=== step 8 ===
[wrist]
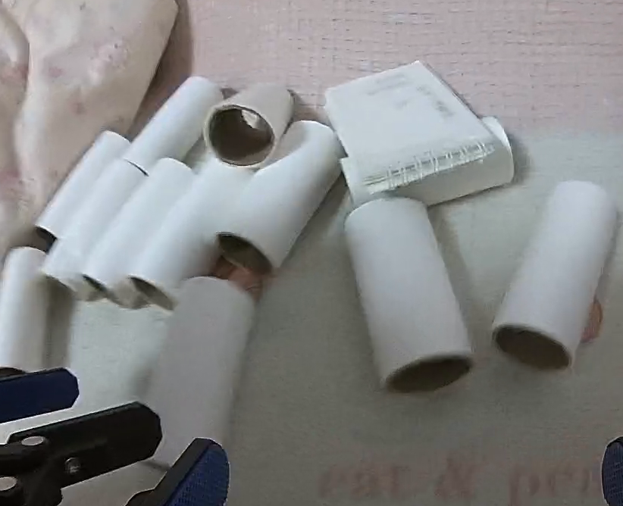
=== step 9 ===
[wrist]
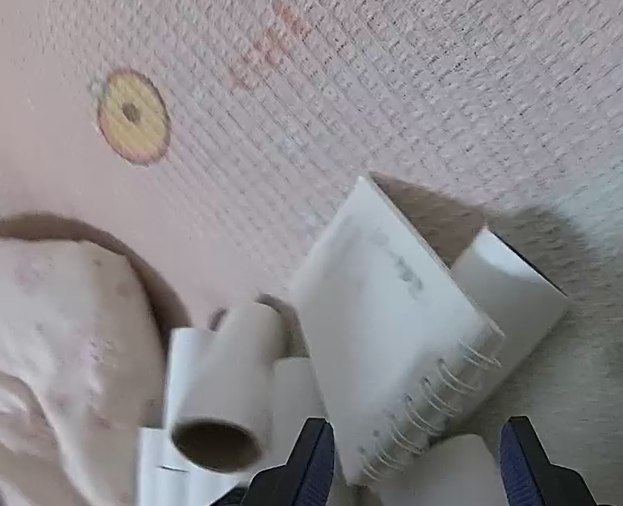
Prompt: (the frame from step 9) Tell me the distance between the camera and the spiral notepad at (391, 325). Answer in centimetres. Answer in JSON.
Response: {"estimate_cm": 16.1}

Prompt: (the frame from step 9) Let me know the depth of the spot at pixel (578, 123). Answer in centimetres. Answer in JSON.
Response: {"estimate_cm": 15.7}

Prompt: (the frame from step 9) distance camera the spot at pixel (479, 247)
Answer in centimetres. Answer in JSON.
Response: {"estimate_cm": 14.9}

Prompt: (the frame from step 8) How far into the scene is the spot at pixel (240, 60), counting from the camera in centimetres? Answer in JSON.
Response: {"estimate_cm": 38.7}

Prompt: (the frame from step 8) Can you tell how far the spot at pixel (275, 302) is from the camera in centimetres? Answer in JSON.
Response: {"estimate_cm": 26.4}

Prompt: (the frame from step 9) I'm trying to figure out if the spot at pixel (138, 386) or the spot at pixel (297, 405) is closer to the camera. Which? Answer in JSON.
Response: {"estimate": "spot at pixel (297, 405)"}

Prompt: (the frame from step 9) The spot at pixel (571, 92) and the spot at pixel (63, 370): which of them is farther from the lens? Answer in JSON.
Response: {"estimate": "spot at pixel (63, 370)"}

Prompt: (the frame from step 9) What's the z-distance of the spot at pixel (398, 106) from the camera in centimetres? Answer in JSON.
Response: {"estimate_cm": 19.6}

